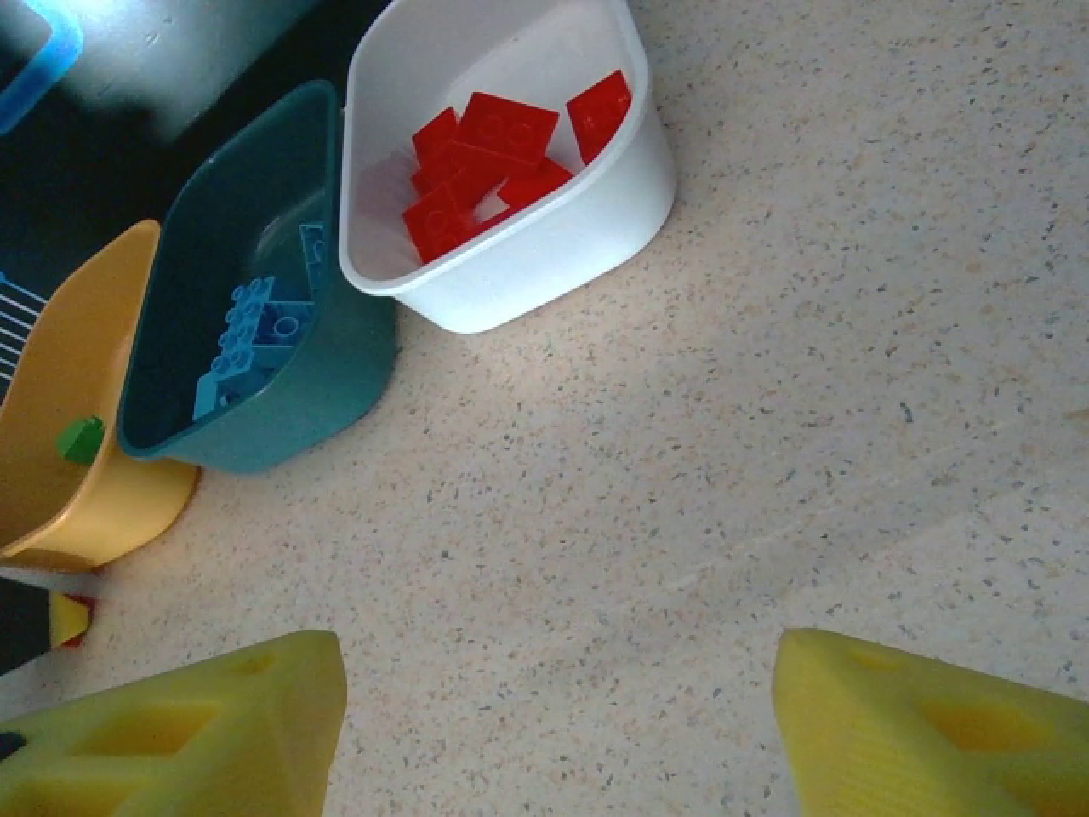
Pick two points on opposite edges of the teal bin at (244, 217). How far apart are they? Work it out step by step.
Actual size ~ 24.5 cm
Edge pixels: (237, 472), (324, 82)
Apparent size = sqrt((324 - 237)**2 + (472 - 82)**2) = 400 px
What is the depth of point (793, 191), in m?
0.28
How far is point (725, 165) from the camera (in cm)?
30.2
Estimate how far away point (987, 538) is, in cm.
19.3
